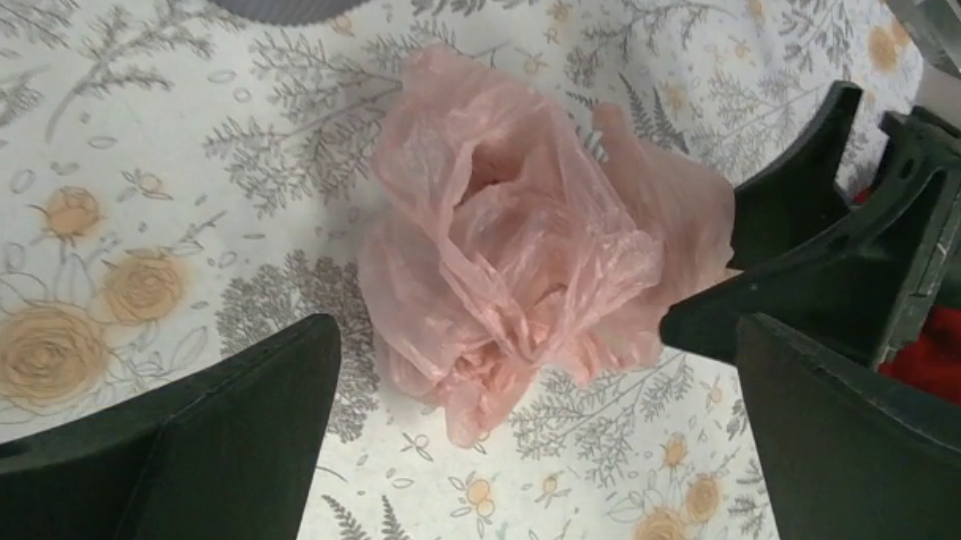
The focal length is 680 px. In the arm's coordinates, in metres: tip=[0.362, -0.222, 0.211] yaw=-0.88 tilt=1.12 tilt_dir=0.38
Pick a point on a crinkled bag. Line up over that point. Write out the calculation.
Crinkled bag: at (535, 247)
Where the gripper would land: (322, 332)
Offset right in the image ≈ 0.057 m
Offset up in the image ≈ 0.032 m
Image right, in the arm's axes = (cos(yaw), sin(yaw)) = (cos(-0.88), sin(-0.88)) = (0.637, -0.771)
Image up, in the arm's axes = (-sin(yaw), cos(yaw)) = (0.771, 0.637)
Move = offset right × image right + offset up × image up = 0.057 × (0.637, -0.771) + 0.032 × (0.771, 0.637) = (0.061, -0.024) m
Target = tip + move = (0.362, -0.222) + (0.061, -0.024) = (0.423, -0.246) m
Distance to move = √(0.061² + (-0.024)²) = 0.066 m
Already lined up (within 0.02 m)? 0.066 ≥ 0.02, so no
